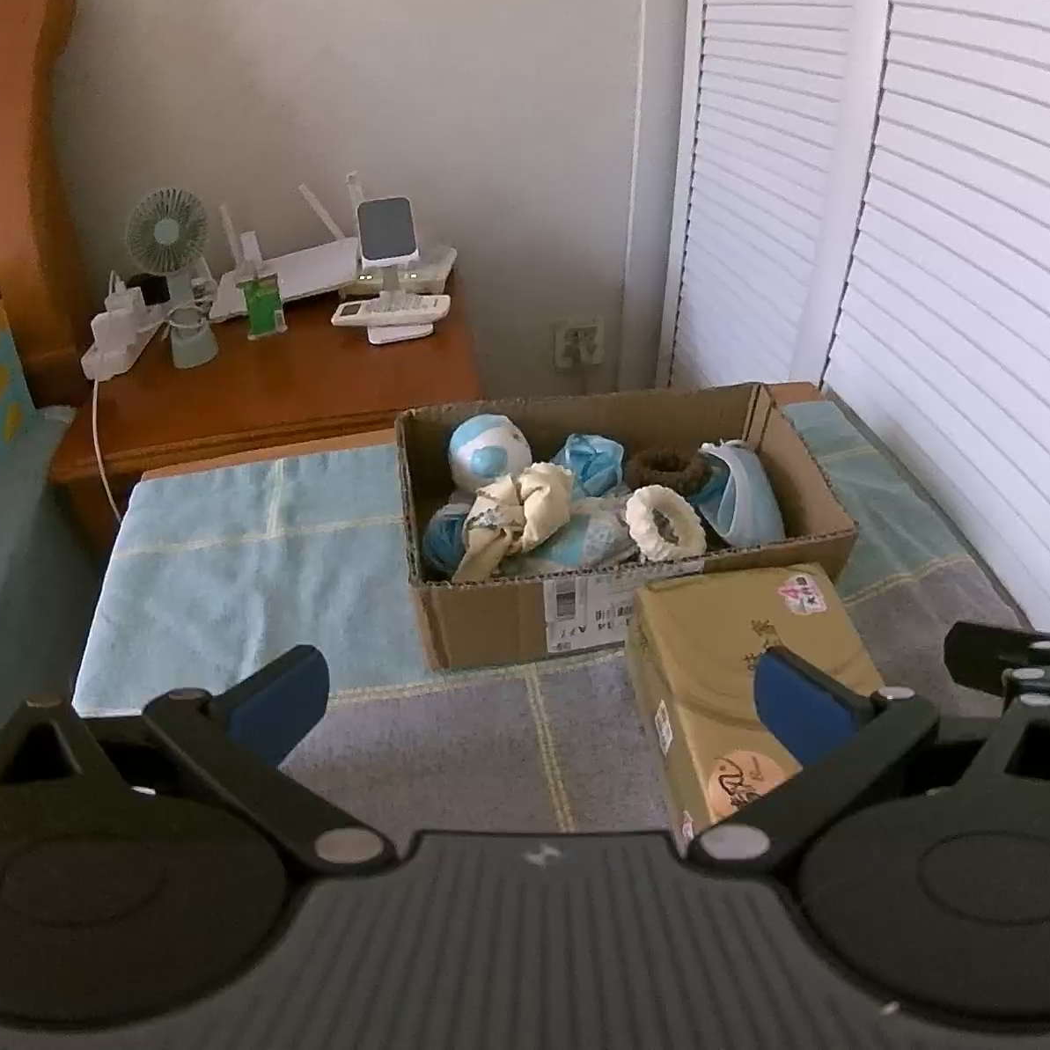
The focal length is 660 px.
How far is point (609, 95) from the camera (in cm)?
82.2
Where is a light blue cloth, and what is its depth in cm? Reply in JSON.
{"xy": [3, 638], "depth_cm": 45.4}
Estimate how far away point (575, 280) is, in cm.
101.0
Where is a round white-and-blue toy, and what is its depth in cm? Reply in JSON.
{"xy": [488, 448], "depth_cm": 34.8}
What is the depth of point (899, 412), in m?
0.47
